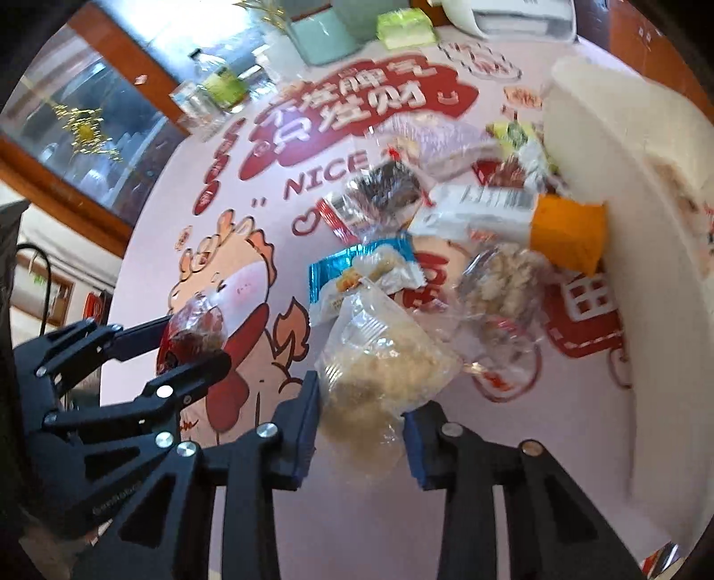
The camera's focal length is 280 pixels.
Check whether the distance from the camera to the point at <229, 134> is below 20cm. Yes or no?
no
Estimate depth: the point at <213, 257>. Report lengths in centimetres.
approx. 26.6cm
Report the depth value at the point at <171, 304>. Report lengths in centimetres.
approx. 27.4cm
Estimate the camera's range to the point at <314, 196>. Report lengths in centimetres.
approx. 23.7cm
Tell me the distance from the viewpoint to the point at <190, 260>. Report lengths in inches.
approx. 11.3in
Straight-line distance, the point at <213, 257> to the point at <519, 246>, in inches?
approx. 11.1in
